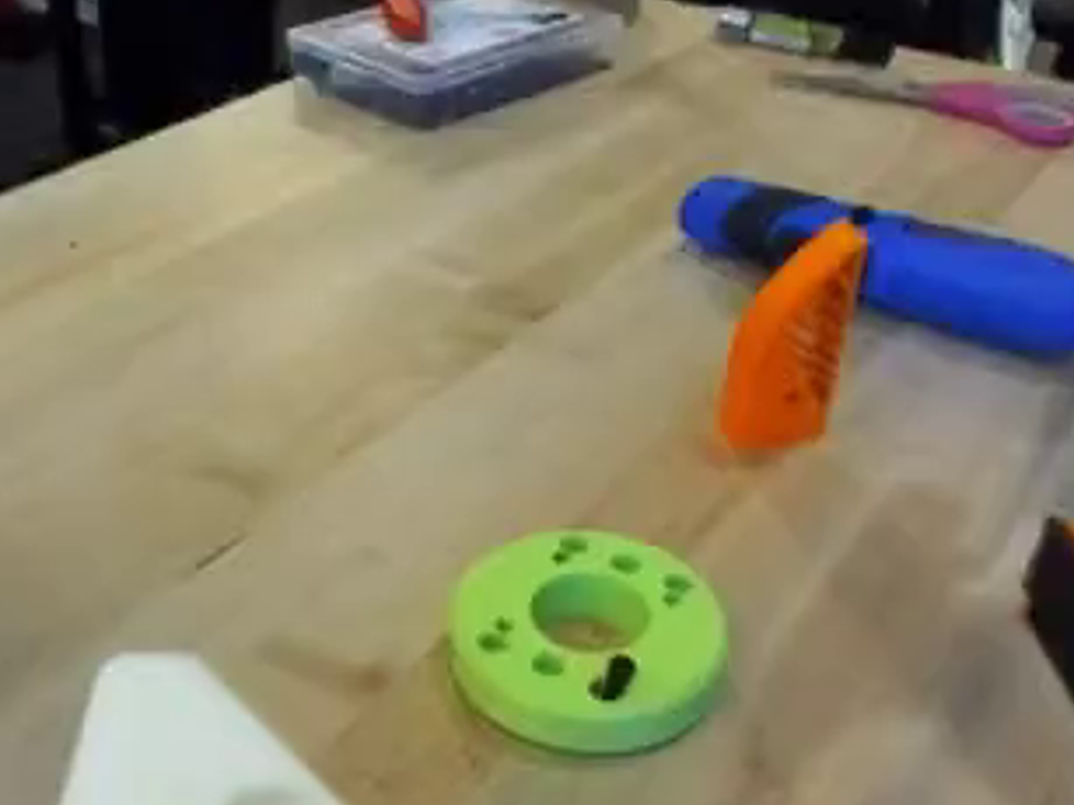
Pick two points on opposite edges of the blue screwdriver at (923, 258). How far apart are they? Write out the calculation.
Physical size: about 4.3 cm
Edges: (909, 316), (932, 224)
Size in the image = sqrt((932 - 909)^2 + (316 - 224)^2) = 95 px
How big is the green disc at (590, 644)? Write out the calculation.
Physical size: about 8.5 cm
Edges: (453, 644), (725, 644)
Size in the image = 725 - 453 = 272 px
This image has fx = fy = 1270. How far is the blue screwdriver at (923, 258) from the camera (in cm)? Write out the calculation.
Distance = focal length * physical size / size in the image = 1270 * 4.3 / 95 = 57.5 cm
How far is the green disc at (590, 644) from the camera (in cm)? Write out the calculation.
Distance = focal length * physical size / size in the image = 1270 * 8.5 / 272 = 39.7 cm
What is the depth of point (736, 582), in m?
0.451
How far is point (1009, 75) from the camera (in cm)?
89.5
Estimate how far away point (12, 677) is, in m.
0.408
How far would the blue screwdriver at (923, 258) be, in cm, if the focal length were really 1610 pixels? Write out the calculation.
Distance = focal length * physical size / size in the image = 1610 * 4.3 / 95 = 72.9 cm
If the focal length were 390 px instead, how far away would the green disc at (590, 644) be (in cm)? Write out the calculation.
Distance = focal length * physical size / size in the image = 390 * 8.5 / 272 = 12.2 cm
